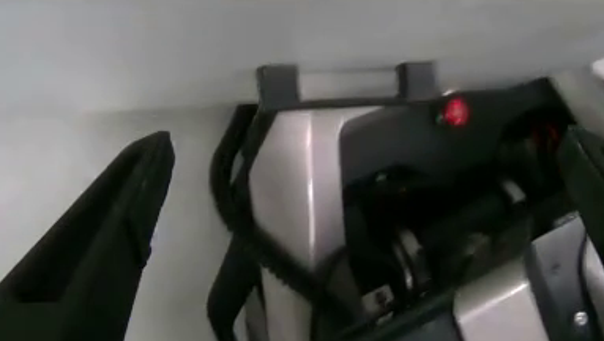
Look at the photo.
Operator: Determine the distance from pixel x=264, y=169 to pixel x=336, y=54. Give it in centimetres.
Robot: 23.4
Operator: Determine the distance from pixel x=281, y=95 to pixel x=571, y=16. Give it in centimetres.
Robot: 15.0
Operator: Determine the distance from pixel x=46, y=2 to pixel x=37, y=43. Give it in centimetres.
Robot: 4.8
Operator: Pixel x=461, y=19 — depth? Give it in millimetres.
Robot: 230
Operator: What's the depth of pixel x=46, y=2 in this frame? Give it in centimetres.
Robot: 17.1
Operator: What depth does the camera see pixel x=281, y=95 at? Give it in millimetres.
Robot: 287
